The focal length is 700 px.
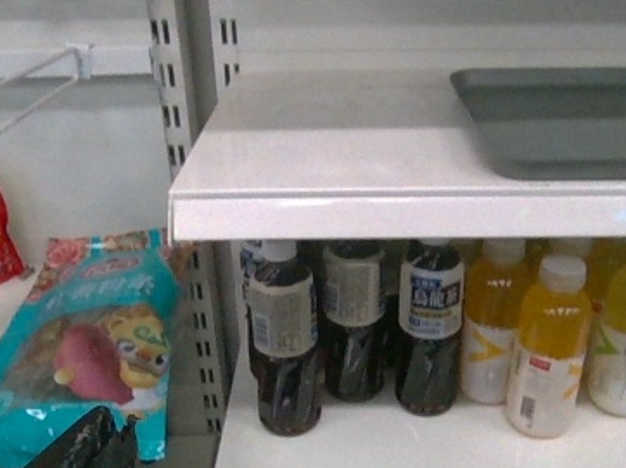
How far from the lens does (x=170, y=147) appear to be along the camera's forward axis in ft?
2.813

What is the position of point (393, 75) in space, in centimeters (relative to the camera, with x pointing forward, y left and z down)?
(77.3, -8.8, -17.5)

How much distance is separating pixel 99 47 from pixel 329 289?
0.378m

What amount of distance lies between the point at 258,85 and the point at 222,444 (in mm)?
376

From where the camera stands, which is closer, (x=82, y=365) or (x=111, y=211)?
(x=82, y=365)

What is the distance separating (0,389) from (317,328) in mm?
298

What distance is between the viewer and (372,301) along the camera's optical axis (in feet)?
2.239

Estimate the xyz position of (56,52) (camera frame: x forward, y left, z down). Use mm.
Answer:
(794, 286, -202)

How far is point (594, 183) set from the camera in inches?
19.21

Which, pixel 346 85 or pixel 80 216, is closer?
pixel 346 85

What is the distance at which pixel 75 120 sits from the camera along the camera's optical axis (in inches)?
32.91

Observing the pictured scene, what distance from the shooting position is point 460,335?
0.693 metres

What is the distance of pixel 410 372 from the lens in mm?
694

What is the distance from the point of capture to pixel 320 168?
0.536m

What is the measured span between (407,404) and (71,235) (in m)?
0.479

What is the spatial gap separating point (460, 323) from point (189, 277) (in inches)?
14.51

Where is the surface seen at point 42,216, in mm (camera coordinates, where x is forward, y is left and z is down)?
(890, 341, -22)

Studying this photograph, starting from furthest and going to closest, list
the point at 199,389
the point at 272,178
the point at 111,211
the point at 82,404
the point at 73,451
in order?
the point at 199,389 > the point at 111,211 > the point at 82,404 > the point at 272,178 > the point at 73,451

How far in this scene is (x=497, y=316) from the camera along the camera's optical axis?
669mm

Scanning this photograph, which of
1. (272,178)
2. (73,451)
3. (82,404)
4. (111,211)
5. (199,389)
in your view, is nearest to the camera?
(73,451)

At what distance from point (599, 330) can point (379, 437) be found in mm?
243

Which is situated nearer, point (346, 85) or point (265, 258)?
point (265, 258)

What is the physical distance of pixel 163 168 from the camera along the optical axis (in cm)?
86.8
